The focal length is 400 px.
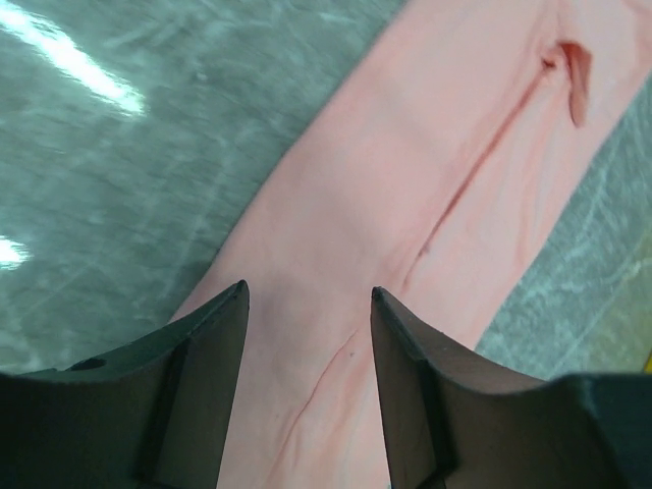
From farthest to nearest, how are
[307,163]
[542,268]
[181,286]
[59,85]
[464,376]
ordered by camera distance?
[542,268], [307,163], [181,286], [59,85], [464,376]

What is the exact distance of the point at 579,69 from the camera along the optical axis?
1.068 feet

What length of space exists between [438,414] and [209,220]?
0.16 m

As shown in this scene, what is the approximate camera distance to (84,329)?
7.10 inches

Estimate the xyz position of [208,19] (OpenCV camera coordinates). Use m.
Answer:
(-0.053, -0.104, 0.180)

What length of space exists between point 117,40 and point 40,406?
16.7 centimetres

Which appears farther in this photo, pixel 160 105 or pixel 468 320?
pixel 468 320

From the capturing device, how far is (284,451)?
253 mm

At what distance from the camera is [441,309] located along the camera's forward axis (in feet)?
0.98

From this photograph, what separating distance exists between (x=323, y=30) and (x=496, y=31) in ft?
0.46

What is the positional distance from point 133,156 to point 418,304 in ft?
0.67

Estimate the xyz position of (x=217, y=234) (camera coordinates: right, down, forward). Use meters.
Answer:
(-0.054, -0.006, 0.203)

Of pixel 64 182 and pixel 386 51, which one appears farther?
pixel 386 51

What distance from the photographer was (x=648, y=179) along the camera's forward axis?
1.409 feet

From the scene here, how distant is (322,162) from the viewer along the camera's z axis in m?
0.23

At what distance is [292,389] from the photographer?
9.69 inches

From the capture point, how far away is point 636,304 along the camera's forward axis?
0.48 m

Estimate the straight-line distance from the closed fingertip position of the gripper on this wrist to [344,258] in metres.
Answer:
0.10

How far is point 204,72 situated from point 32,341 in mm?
142

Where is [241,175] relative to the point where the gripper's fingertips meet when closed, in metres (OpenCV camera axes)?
(-0.036, -0.054, 0.054)

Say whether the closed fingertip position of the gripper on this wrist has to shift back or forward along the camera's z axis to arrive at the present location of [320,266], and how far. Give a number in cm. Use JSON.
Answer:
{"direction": "forward", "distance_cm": 8.9}

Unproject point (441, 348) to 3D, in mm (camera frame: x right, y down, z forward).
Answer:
(26, 22, 88)

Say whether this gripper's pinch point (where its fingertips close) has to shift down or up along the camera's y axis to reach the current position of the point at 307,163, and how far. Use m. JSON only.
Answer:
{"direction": "up", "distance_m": 0.064}

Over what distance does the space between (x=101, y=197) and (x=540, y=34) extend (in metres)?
0.32

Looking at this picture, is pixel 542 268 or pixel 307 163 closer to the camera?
pixel 307 163

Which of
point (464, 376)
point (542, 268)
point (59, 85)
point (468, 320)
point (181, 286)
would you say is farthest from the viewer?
point (542, 268)

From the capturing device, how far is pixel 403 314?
0.373 ft
